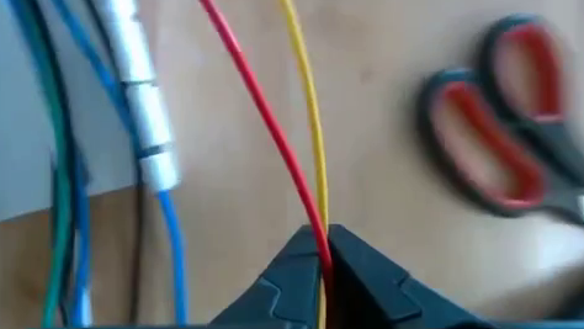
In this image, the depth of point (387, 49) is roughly 148 mm.
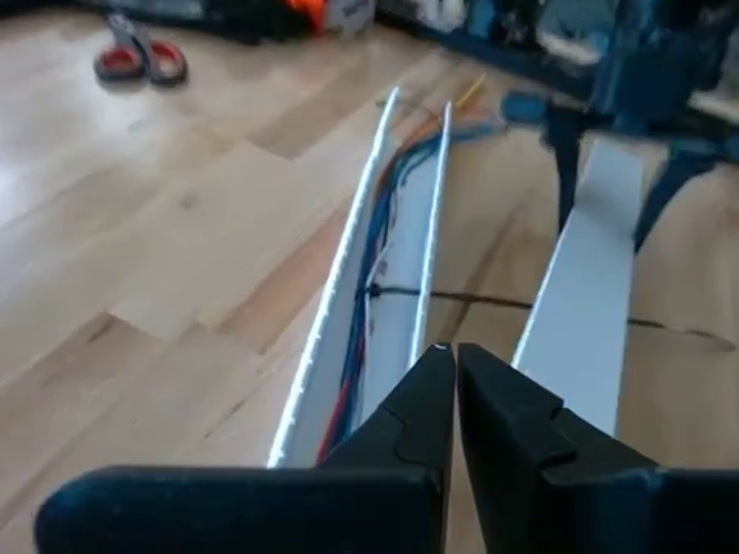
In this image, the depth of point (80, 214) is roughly 333 mm.
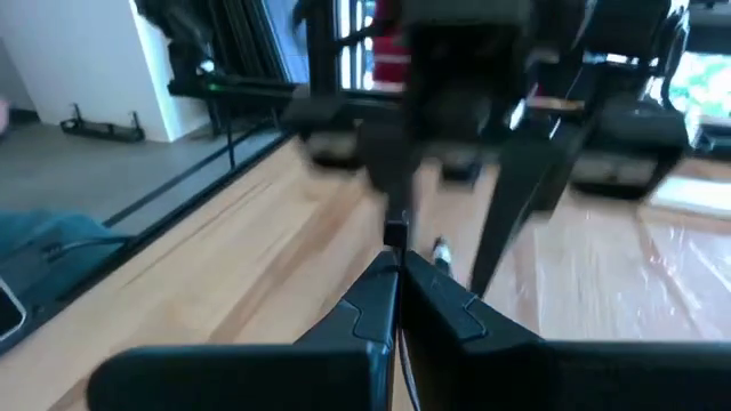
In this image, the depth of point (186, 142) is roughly 2238 mm.
